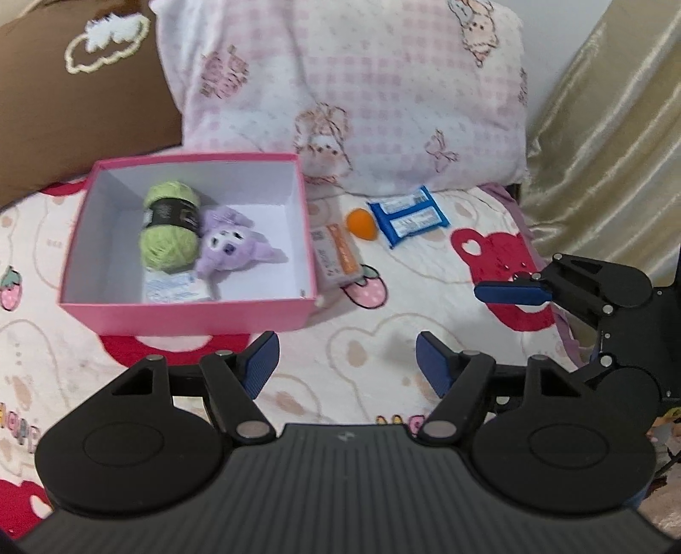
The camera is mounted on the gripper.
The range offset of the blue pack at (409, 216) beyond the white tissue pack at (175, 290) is 15 cm.
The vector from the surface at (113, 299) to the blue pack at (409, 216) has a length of 47 cm.
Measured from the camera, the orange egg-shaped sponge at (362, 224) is 47 cm away.
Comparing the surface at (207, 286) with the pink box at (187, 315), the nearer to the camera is the pink box at (187, 315).
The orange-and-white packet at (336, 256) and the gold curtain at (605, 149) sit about 81 cm from each other.
